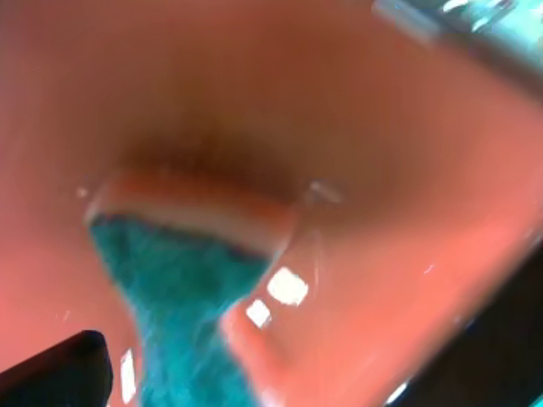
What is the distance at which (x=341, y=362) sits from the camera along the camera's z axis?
7.29 inches

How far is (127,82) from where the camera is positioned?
0.445 ft

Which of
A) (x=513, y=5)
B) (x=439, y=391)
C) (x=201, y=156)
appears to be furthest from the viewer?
(x=439, y=391)

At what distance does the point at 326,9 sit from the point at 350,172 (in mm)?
47

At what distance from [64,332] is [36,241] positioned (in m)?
0.038

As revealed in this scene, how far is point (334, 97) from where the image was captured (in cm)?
13.3

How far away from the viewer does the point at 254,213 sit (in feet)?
0.461

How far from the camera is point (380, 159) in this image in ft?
0.464

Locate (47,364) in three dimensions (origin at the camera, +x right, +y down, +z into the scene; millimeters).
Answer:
(-35, 25, 85)

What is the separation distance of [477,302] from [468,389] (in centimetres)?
3.0

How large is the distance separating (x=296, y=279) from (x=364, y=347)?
0.133ft

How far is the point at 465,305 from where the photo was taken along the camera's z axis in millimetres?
167

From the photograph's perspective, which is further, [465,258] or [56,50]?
[465,258]

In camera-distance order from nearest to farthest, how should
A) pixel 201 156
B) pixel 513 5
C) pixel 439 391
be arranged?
pixel 513 5 → pixel 201 156 → pixel 439 391

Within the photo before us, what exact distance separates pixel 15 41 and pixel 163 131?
4.1cm

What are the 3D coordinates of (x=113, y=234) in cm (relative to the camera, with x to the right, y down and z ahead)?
(-4.0, 0.8, 13.5)

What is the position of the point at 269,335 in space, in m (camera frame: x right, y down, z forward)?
(0.000, 0.047, 0.180)

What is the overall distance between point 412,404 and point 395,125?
11.2 cm

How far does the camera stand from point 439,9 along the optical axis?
12.0 centimetres

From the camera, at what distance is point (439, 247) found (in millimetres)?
156

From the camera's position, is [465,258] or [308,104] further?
[465,258]

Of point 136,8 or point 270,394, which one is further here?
point 270,394

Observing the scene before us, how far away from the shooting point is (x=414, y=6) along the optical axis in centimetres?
11.9
